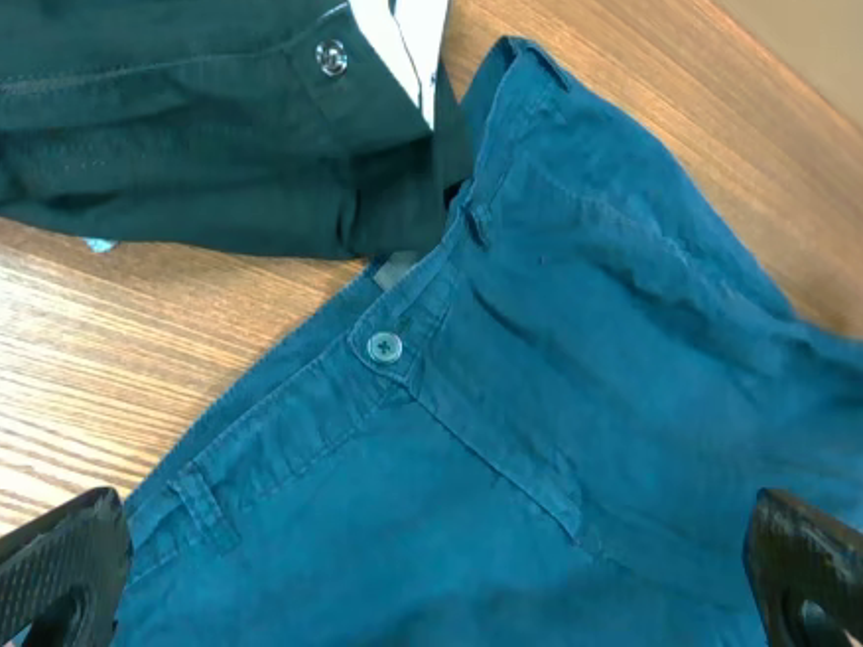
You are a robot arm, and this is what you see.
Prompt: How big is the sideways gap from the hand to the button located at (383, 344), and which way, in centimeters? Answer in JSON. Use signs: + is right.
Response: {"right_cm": -3.1}

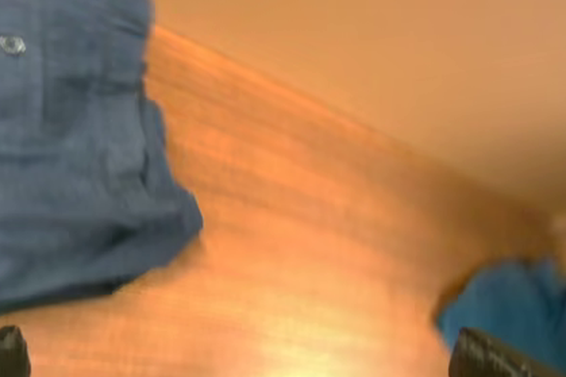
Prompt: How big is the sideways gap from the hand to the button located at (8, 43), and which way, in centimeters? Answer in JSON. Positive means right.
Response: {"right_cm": -16.7}

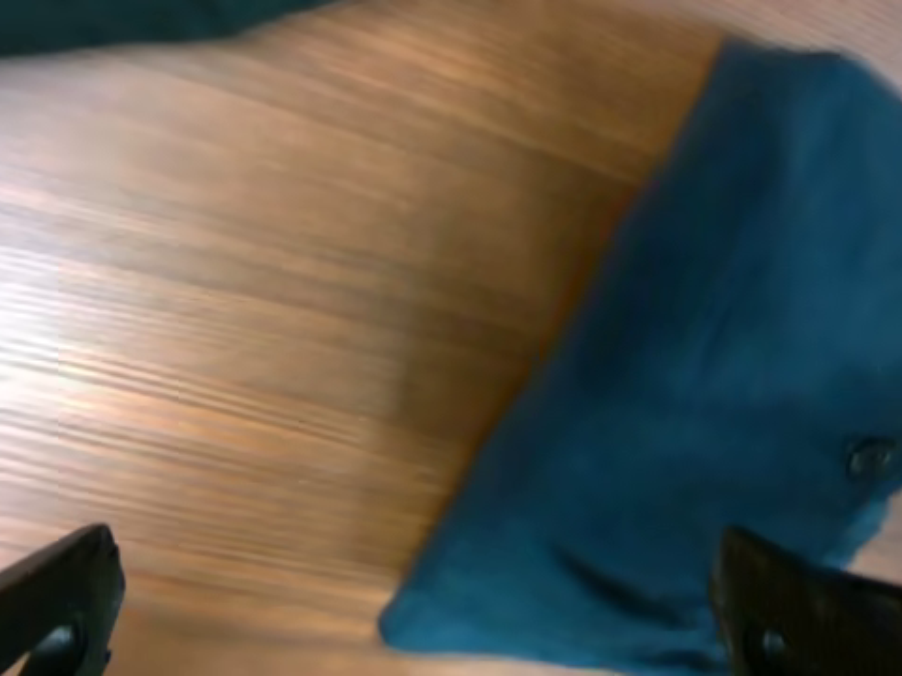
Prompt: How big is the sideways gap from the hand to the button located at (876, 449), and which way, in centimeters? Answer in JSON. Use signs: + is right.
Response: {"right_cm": 22.6}

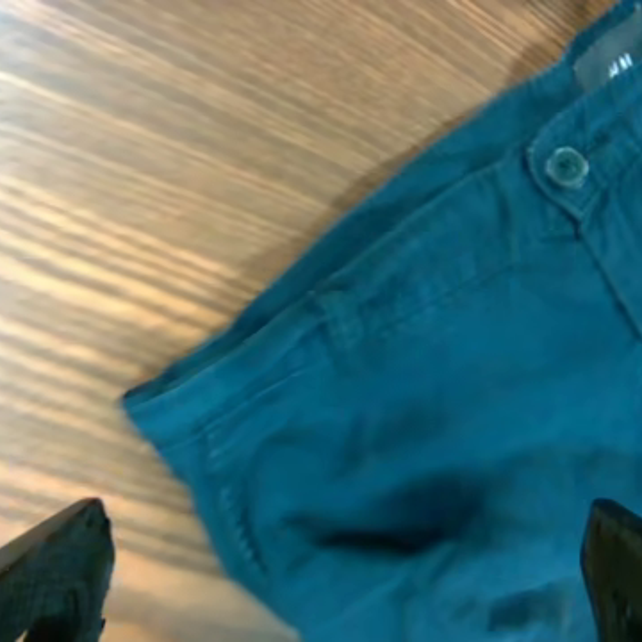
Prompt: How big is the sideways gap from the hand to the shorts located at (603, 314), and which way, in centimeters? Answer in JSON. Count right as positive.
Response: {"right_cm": 11.5}

